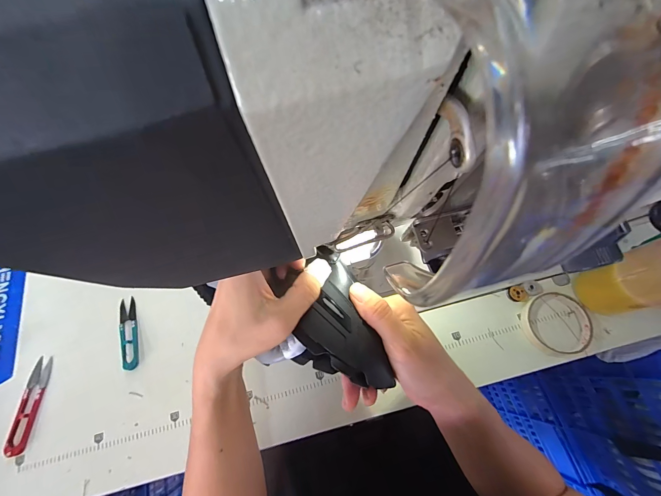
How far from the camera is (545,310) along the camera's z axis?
0.429 metres

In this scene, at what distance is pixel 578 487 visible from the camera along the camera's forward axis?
26.73 inches

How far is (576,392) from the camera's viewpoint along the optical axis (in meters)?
0.627

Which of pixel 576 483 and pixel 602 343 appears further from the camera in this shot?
pixel 576 483

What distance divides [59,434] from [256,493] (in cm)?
30.6

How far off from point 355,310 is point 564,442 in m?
0.793

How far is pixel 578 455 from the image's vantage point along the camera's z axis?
665 millimetres

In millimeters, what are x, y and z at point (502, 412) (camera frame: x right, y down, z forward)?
(534, 510, 937)

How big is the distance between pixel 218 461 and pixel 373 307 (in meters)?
0.189

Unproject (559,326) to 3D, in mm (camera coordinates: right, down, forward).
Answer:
(319, 110, 421)

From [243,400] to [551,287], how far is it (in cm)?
44.0

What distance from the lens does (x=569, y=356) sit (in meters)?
0.398

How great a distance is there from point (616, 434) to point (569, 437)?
152 millimetres

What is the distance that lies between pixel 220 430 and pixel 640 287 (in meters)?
0.509

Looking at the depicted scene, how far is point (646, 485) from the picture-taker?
0.515 meters

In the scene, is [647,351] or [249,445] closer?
[249,445]

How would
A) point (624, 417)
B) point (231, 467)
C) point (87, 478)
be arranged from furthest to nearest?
point (624, 417) → point (87, 478) → point (231, 467)

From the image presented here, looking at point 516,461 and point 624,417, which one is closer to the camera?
point 516,461

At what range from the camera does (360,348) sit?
232mm

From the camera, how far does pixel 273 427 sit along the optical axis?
0.393m

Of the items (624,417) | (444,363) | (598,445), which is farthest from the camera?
(598,445)

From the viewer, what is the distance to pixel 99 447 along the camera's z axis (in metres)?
0.391

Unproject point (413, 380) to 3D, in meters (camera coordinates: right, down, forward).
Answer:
(0.063, 0.100, 0.229)
